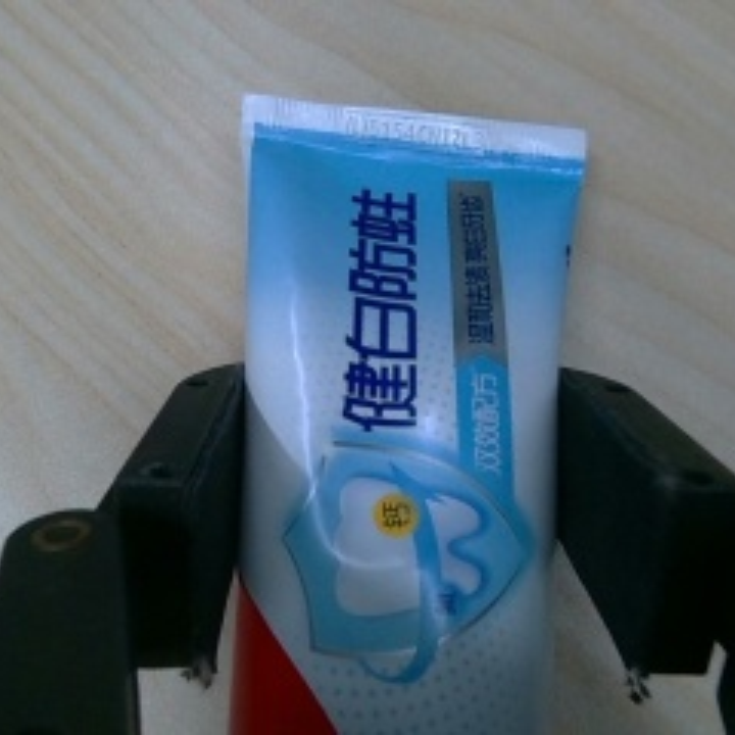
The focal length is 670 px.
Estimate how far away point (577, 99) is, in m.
0.125
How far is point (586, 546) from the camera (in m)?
0.081
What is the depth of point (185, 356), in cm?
11.4
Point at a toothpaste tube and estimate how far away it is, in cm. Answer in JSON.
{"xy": [411, 206], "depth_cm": 10.8}
